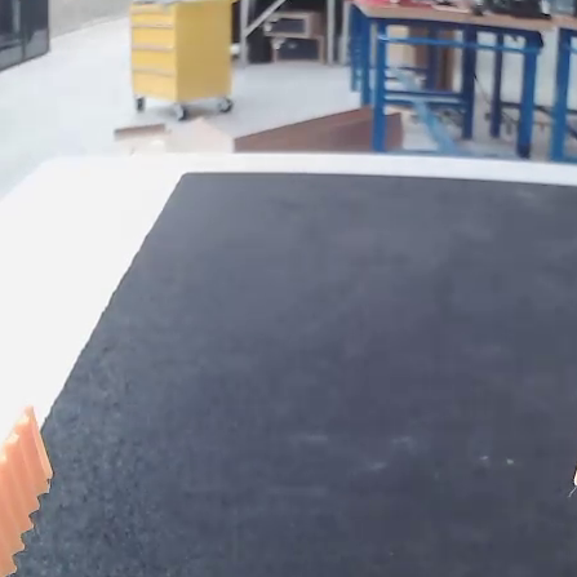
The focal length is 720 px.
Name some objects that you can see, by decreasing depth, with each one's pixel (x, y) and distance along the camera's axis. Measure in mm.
1. cardboard box: [284, 49]; 7228 mm
2. cardboard box: [282, 23]; 7080 mm
3. cardboard box: [350, 131]; 3158 mm

